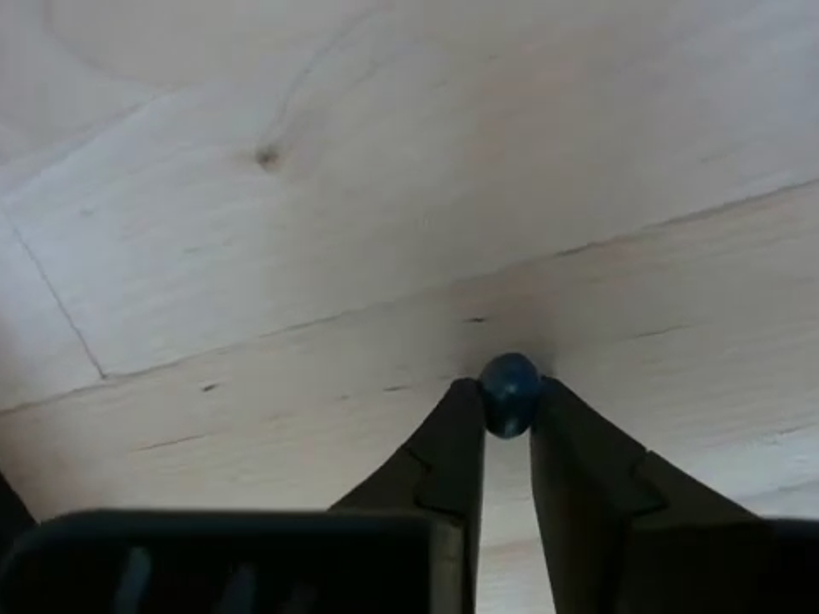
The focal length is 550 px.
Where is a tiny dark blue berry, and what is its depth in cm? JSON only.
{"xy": [509, 382], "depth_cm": 10.1}
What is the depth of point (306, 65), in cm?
8.9
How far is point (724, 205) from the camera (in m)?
0.091
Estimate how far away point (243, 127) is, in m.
0.093
